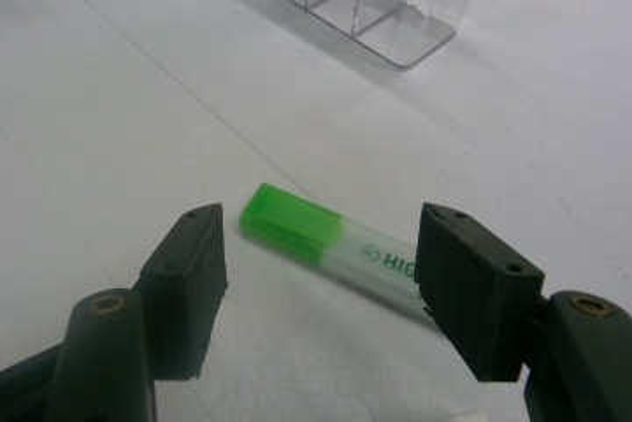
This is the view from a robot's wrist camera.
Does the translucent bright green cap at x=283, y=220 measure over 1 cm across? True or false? true
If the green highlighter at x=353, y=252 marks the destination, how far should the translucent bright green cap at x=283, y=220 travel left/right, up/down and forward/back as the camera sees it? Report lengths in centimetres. right by 2.8 cm; down by 1.3 cm; back by 0.7 cm
